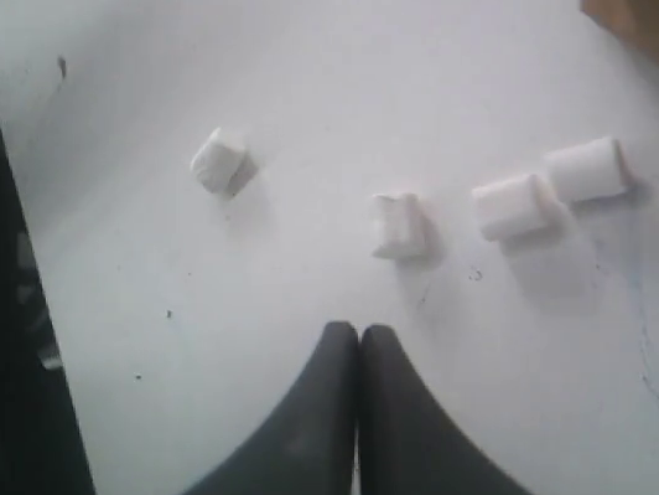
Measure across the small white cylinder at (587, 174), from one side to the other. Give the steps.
Physical size ≈ 2.1 cm
Edges: (579, 145), (594, 198)
Size in the image = √((594 − 579)² + (198 − 145)²) = 55 px
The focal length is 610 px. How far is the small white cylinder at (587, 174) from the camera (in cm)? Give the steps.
Depth = focal length × physical size ÷ size in the image = 610 × 2.1 ÷ 55 = 23.3 cm
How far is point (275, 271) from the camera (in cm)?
30.6
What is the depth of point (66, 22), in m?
0.438
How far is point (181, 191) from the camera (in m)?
0.347
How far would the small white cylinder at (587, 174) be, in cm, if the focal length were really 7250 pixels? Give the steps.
Depth = focal length × physical size ÷ size in the image = 7250 × 2.1 ÷ 55 = 276.8 cm
